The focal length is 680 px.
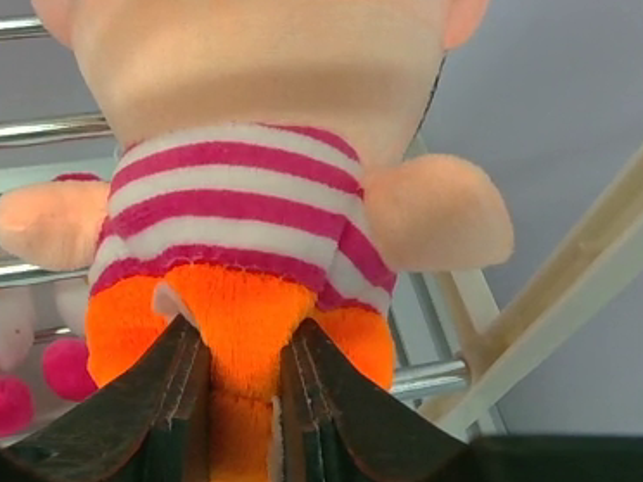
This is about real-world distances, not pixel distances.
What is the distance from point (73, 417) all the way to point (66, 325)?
0.773 ft

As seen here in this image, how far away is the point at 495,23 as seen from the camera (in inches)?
16.19

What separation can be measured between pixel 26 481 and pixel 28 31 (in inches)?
10.24

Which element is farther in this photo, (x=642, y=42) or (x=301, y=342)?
(x=642, y=42)

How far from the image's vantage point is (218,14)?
142 mm

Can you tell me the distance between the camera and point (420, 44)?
15.5 centimetres

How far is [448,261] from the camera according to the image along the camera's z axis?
0.472 ft

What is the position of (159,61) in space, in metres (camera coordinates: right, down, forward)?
(-0.035, -0.039, 0.145)

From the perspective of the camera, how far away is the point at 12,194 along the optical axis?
0.490 ft

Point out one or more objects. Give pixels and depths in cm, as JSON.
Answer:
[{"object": "peach-faced doll", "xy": [251, 82], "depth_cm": 14.2}]

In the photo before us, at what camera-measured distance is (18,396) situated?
27.8cm

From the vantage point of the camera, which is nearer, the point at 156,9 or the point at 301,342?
the point at 301,342

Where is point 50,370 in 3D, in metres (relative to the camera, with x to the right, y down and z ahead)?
(-0.118, 0.057, 0.286)

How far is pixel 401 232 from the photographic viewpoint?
14.0 cm

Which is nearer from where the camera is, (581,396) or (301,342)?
(301,342)

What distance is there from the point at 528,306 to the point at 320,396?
0.346 ft

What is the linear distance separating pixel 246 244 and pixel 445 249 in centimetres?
4.2

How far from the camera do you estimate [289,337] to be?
0.405 ft
